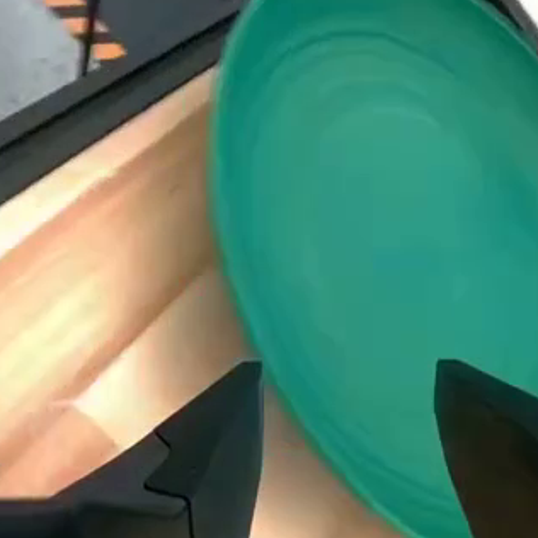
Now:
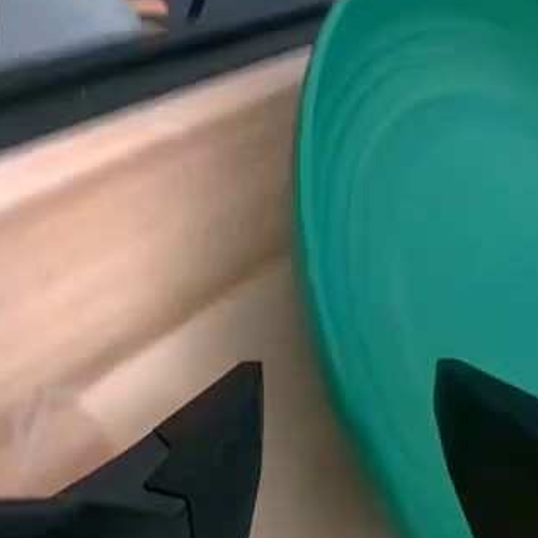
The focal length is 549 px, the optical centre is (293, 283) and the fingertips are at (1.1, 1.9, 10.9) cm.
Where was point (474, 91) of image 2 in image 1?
[362, 84]
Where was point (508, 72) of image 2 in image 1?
[391, 62]
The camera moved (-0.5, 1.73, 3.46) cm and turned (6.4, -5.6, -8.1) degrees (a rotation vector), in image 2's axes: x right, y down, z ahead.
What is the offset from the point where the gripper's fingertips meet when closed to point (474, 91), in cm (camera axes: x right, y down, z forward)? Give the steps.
In image 1: (362, 84)
Lens distortion: small
Corrected for the turn = (362, 84) rotated by (-6.4, 5.6, 8.1) degrees = (437, 163)
Shift in y = 163 - 91 = 72 px
Pixels from centre = 163 - 283 = -120 px
Depth = (focal length × move down - pixels from centre × move ahead) / shift = (549 × 1.73 - (-120) × 3.46) / 72 = (949.77 - (-415.2)) / 72 = 1364.97 / 72 = 19.0 cm
Right of the camera = (x - centre x) × depth / focal length = (474 - 293) × 19.0 / 549 = 6.3 cm
Down from the camera = (y - centre y) × depth / focal length = (91 - 283) × 19.0 / 549 = -6.6 cm
From the fingertips = (right, down, depth) - fingertips = (6.3, -6.6, 19.0) - (1.1, 1.9, 10.9) = (5.2, -8.5, 8.1) cm
Between the fingers? no
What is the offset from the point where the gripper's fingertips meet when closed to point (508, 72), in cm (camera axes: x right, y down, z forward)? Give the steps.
In image 1: (391, 62)
Lens distortion: small
Corrected for the turn = (391, 62) rotated by (-6.4, 5.6, 8.1) degrees = (469, 145)
Shift in y = 145 - 72 = 73 px
Pixels from centre = 145 - 283 = -138 px
Depth = (focal length × move down - pixels from centre × move ahead) / shift = (549 × 1.73 - (-138) × 3.46) / 73 = (949.77 - (-477.48)) / 73 = 1427.25 / 73 = 19.6 cm
Right of the camera = (x - centre x) × depth / focal length = (508 - 293) × 19.6 / 549 = 7.7 cm
Down from the camera = (y - centre y) × depth / focal length = (72 - 283) × 19.6 / 549 = -7.5 cm
From the fingertips = (right, down, depth) - fingertips = (7.7, -7.5, 19.6) - (1.1, 1.9, 10.9) = (6.6, -9.4, 8.7) cm
Between the fingers? no
